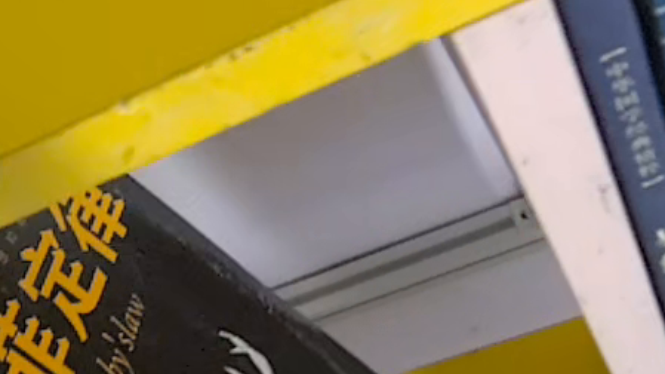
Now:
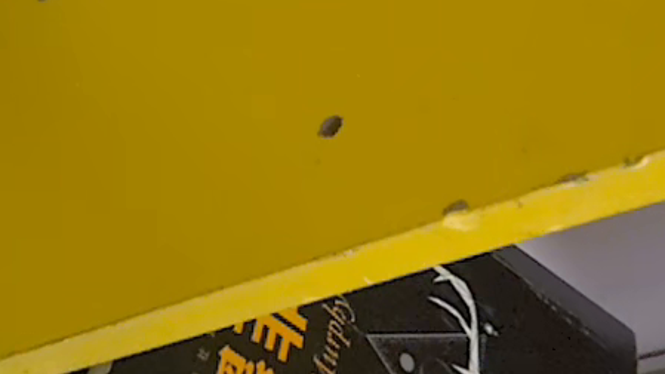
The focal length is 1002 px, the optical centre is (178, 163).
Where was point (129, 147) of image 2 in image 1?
out of view
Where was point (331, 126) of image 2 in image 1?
out of view
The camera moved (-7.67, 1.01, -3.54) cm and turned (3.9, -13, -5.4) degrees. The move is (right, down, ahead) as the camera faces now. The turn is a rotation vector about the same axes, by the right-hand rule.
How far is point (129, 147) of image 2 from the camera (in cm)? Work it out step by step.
Same point in image 1: out of view, so can't triangulate
Depth by eye ~ 28.5 cm
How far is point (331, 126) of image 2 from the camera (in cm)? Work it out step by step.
Same point in image 1: out of view, so can't triangulate
Depth by eye ~ 23.6 cm
